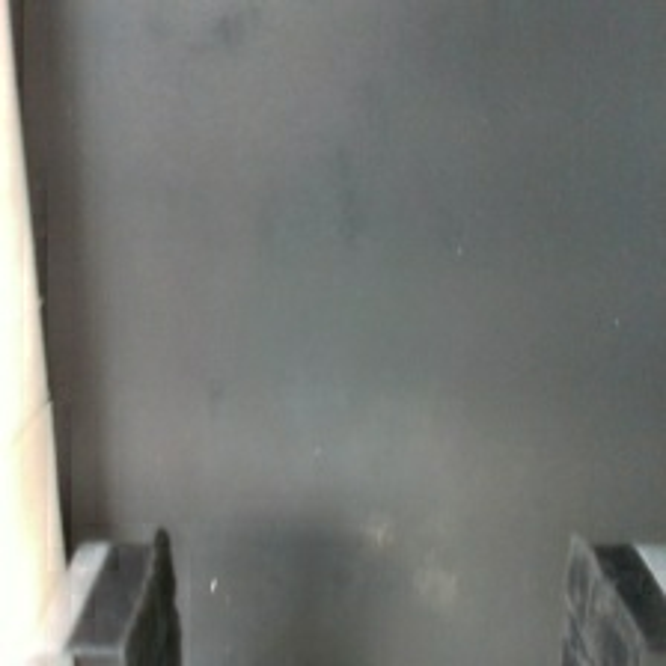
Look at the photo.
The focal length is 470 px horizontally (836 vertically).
Is the point at (153, 459) in excess of 3 inches from the lens? True or false? True.
Depth to the point at (40, 408), please. Tell me briefly. 5.6 inches or so.
What's the depth to the point at (319, 46)? Answer in a sentence. The depth is 5.0 inches.
Let me know whether the point at (619, 456) is farther from the camera than 2.6 inches. True or false? True.
